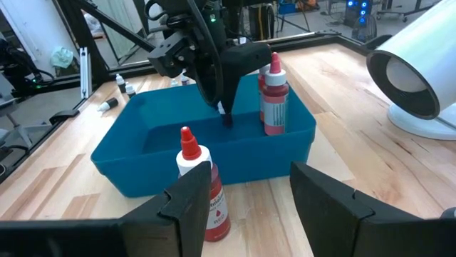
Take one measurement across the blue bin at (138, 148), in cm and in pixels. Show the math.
Actual size ≈ 25.0 cm
Edges: (94, 151), (313, 118)
Size in the image = √((313 - 94)² + (151 - 118)²) = 221 px
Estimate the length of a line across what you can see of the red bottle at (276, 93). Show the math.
Actual size ≈ 3.3 cm
Edges: (263, 93), (288, 93)
Size in the image = 288 - 263 = 25 px
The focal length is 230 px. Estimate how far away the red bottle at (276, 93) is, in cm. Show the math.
Distance from the camera = focal length × actual size / size in the image = 230 × 3.3 / 25 = 30.4 cm
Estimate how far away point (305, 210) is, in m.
0.09
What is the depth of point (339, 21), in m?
3.39
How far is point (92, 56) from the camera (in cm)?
66.8
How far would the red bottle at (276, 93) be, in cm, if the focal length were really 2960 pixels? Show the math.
Distance from the camera = focal length × actual size / size in the image = 2960 × 3.3 / 25 = 390.7 cm
